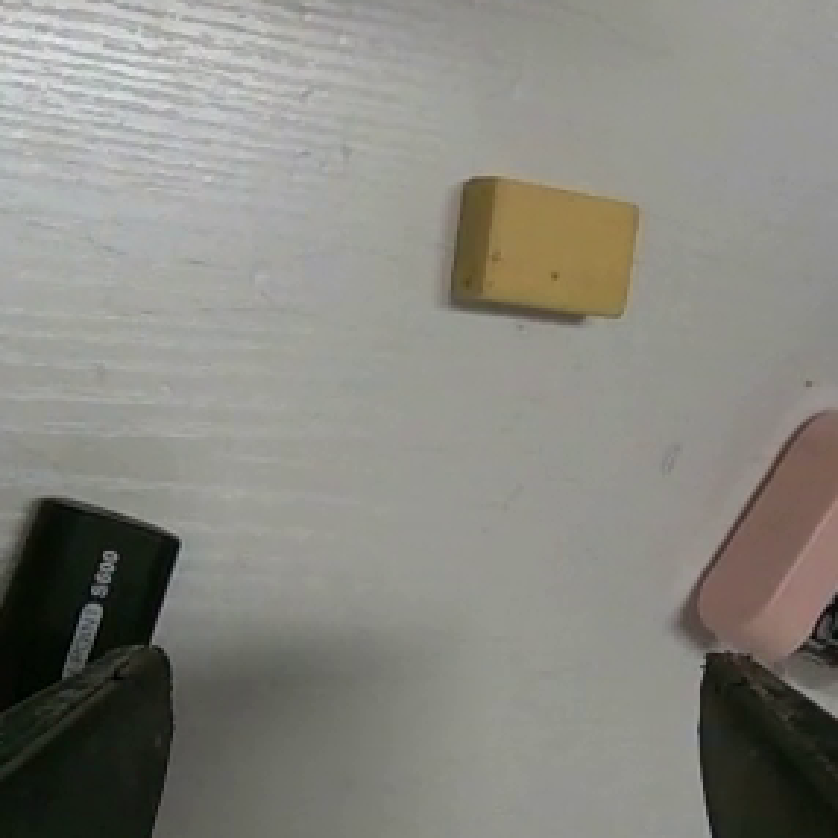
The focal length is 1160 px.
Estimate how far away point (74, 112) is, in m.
0.179
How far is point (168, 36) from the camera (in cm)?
18.3
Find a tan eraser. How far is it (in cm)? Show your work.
Pixel: (546, 244)
Edges: (454, 237), (631, 262)
Size in the image = sqrt((631 - 454)^2 + (262 - 237)^2) = 179 px
True size ≈ 3.5 cm
Depth = focal length * true size / size in the image = 1160 * 3.5 / 179 = 22.7 cm
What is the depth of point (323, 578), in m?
0.219
